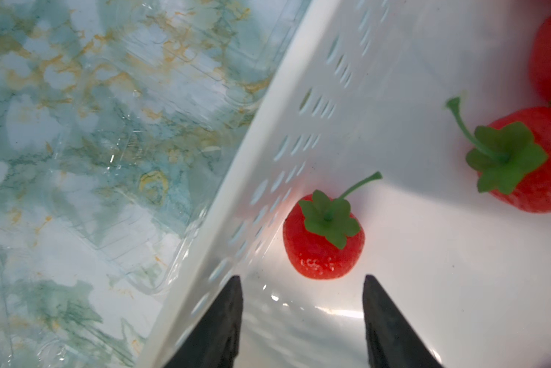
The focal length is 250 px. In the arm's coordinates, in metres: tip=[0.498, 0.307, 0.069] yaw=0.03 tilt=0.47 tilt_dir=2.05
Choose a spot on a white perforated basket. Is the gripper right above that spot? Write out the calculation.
White perforated basket: pixel (507, 285)
Where the gripper would land: (305, 265)
Gap right in the picture ≈ 0.096 m
Gap up in the picture ≈ -0.014 m
Picture right, in the arm's axes = (cos(yaw), sin(yaw)) = (cos(0.03), sin(0.03)) = (1.000, 0.030)
Picture up, in the arm's axes = (-sin(yaw), cos(yaw)) = (-0.030, 1.000)
Move = gap right × picture right + gap up × picture up = 0.096 × (1.000, 0.030) + (-0.014) × (-0.030, 1.000) = (0.096, -0.011) m
Target = tip + move = (0.498, 0.307) + (0.096, -0.011) = (0.594, 0.296) m
Length of the move = √(0.096² + (-0.011)²) = 0.097 m
Lined up (within 0.02 m)? 0.097 ≥ 0.02, so no
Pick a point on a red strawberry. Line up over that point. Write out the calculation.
Red strawberry: pixel (538, 161)
Where the gripper would land: (305, 265)
Gap right in the picture ≈ 0.084 m
Gap up in the picture ≈ 0.046 m
Picture right, in the arm's axes = (cos(yaw), sin(yaw)) = (cos(0.03), sin(0.03)) = (1.000, 0.030)
Picture up, in the arm's axes = (-sin(yaw), cos(yaw)) = (-0.030, 1.000)
Move = gap right × picture right + gap up × picture up = 0.084 × (1.000, 0.030) + 0.046 × (-0.030, 1.000) = (0.083, 0.049) m
Target = tip + move = (0.498, 0.307) + (0.083, 0.049) = (0.581, 0.356) m
Length of the move = √(0.083² + 0.049²) = 0.096 m
Already lined up (within 0.02 m)? 0.096 ≥ 0.02, so no
